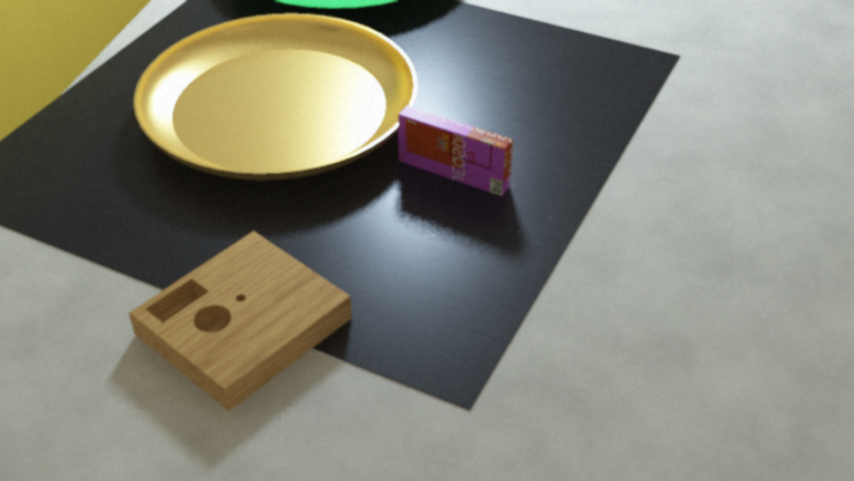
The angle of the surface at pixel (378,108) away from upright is 90 deg.
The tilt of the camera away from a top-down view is 48 deg.
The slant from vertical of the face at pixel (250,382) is 0 deg.
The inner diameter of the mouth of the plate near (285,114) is 22 centimeters.
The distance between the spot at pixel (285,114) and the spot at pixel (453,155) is 15 centimeters.
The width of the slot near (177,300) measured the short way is 2 centimeters.
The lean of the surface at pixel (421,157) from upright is 0 deg.
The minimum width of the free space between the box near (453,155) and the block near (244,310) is 14 centimeters.
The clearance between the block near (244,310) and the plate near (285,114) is 6 centimeters.
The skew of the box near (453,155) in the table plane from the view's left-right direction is 29 deg.
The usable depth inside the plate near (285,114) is 2 centimeters.
